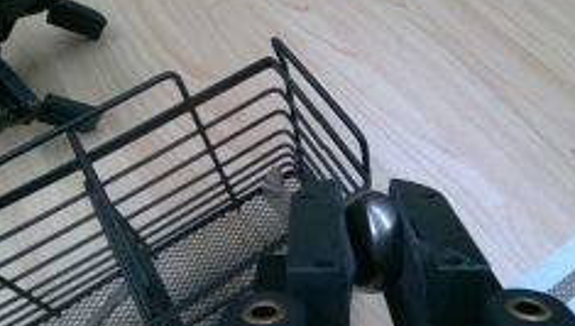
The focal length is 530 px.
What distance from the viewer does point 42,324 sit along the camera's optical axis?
0.317 m

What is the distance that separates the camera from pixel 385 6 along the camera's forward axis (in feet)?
1.384

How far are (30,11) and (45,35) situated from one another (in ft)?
0.155

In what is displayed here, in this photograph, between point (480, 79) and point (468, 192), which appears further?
point (480, 79)

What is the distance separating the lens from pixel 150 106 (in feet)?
1.313

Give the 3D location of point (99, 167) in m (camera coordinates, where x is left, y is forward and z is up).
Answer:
(0.129, 0.374, -0.004)

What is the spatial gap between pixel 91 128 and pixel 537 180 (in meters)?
0.306

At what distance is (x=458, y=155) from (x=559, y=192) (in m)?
0.065

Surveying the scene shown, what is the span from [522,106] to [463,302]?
0.319 metres

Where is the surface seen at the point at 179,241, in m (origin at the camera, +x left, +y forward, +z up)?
(0.066, 0.334, -0.049)

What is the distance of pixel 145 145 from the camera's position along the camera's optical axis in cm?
38.0

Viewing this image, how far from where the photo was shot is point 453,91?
0.369 metres

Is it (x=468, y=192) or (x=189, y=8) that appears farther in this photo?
(x=189, y=8)

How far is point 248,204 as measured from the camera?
1.119 ft

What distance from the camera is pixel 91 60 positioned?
0.432 metres

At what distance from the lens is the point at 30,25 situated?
1.524 feet

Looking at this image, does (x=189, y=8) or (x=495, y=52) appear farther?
(x=189, y=8)

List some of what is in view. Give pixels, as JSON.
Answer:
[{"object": "utensil", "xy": [370, 238]}]
